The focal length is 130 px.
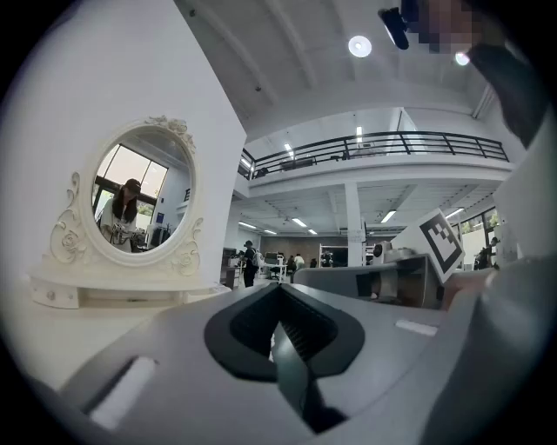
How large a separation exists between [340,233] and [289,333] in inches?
220.06

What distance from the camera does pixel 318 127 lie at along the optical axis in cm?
415.2

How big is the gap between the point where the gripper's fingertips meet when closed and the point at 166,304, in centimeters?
63.0

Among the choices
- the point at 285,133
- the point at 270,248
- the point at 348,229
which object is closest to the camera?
the point at 348,229

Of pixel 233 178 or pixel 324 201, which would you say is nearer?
pixel 233 178

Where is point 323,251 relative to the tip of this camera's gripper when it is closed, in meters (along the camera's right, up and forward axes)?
(1.865, -1.195, 5.151)

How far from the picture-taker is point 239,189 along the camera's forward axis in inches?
124.90

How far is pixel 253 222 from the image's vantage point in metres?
4.916

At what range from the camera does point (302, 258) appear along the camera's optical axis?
534.4 cm

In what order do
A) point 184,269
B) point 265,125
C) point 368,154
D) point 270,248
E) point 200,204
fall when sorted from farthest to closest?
point 270,248 → point 265,125 → point 368,154 → point 200,204 → point 184,269

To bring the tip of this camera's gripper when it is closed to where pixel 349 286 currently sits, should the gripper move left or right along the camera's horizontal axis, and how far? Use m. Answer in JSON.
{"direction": "right", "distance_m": 0.057}

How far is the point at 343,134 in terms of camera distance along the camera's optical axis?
4.112 meters

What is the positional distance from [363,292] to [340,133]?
5.733m

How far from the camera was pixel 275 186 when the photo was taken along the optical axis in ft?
10.154

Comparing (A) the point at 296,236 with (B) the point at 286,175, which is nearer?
(B) the point at 286,175

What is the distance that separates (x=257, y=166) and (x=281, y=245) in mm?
3310

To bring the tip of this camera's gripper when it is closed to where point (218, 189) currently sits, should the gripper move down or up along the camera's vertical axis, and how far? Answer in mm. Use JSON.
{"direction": "up", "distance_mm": 264}

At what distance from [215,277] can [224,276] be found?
3.307m

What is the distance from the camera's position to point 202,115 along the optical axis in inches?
24.96

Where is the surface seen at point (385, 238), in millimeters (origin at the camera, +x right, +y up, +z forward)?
(4272, -666, 4355)

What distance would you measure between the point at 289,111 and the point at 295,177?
2.682m

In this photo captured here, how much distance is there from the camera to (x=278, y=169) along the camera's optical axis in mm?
3293

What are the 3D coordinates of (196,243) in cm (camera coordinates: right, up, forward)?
(-43.1, -11.5, 61.9)

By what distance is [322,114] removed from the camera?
3341mm

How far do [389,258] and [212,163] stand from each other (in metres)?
0.934

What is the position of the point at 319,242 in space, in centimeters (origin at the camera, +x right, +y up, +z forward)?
(171.9, -87.9, 528.9)

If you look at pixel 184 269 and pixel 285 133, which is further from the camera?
pixel 285 133
